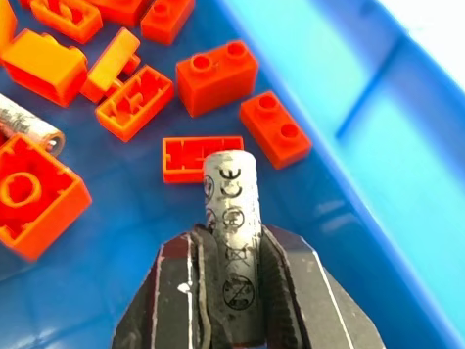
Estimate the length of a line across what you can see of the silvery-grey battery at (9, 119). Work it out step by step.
Real span ≈ 1.2 cm
Endpoints: (2, 131), (18, 105)
Apparent span = √((18 − 2)² + (131 − 105)²) = 31 px
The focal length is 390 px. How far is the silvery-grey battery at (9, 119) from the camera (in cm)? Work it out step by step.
Depth = focal length × real span ÷ apparent span = 390 × 1.2 ÷ 31 = 15.1 cm
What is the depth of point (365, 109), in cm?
12.8
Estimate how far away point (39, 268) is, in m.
0.137
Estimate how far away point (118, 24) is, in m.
0.185
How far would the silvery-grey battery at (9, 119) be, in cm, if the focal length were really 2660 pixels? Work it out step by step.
Depth = focal length × real span ÷ apparent span = 2660 × 1.2 ÷ 31 = 103.0 cm
